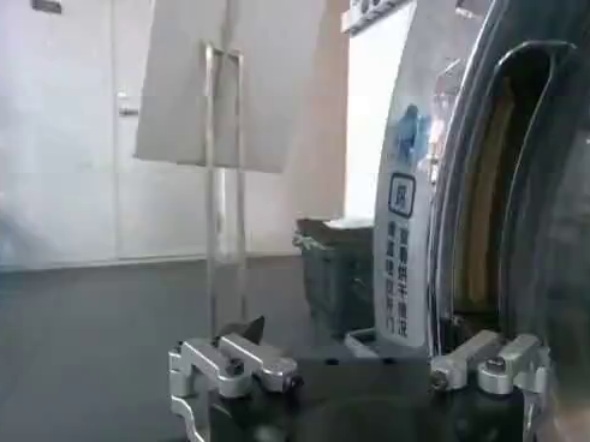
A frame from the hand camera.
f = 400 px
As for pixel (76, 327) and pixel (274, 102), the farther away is pixel (76, 327).
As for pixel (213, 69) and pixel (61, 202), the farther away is pixel (61, 202).
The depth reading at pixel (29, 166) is 2.84 m.
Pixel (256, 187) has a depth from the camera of 3.21 m.
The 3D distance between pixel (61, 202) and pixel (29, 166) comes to 0.30 m.
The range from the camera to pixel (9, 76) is 2.78 m.
